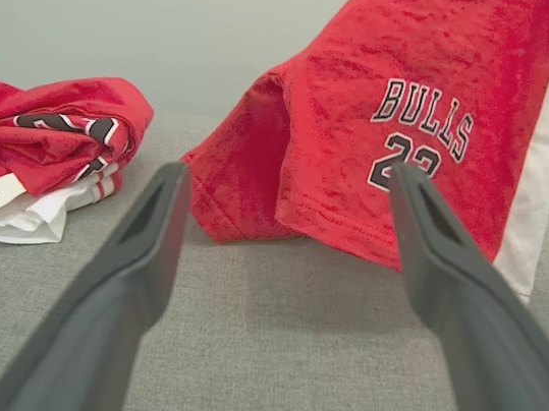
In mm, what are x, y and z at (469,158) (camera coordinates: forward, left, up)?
(275, -108, 26)

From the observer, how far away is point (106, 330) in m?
0.070

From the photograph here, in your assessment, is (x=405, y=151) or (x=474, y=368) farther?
(x=405, y=151)

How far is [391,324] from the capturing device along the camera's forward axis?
31.2cm

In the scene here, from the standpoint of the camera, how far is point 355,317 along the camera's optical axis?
1.023 ft

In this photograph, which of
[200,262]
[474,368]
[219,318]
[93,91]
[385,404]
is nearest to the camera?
[474,368]

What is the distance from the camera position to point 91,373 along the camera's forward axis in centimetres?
6.6

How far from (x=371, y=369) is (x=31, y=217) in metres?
0.232

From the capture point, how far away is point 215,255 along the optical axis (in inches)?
13.39

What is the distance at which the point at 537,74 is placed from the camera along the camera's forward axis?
25.7 centimetres

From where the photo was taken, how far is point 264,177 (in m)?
0.319

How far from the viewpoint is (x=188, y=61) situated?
81.1 cm

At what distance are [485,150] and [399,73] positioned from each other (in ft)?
0.212

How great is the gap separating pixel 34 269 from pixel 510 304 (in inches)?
11.73

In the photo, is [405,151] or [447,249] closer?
[447,249]

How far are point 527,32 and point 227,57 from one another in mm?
606

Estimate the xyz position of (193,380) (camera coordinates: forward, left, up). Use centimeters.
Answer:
(26.5, 4.2, -9.0)

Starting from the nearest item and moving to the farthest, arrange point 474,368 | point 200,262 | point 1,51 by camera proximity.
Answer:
point 474,368 < point 200,262 < point 1,51

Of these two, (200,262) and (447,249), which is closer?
(447,249)

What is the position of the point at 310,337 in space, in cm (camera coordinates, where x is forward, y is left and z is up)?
(29.6, -2.1, -7.5)

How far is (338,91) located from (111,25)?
0.635 metres

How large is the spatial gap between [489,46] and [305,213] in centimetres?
13.7

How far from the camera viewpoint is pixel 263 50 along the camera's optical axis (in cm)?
80.2
